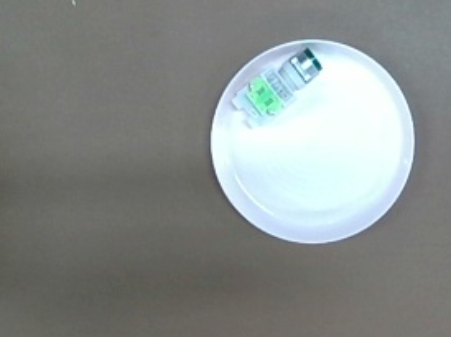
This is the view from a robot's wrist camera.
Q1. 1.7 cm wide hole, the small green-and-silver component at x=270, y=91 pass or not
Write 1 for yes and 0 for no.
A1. 0

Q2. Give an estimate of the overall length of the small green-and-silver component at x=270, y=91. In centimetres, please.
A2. 7.8

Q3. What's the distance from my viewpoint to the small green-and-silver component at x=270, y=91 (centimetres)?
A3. 55.8

